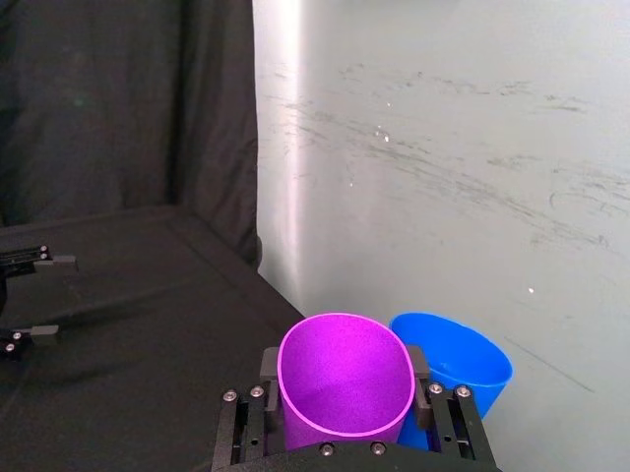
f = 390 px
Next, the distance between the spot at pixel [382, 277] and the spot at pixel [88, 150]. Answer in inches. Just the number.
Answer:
23.9
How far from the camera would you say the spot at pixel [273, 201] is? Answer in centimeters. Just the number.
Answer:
108.4
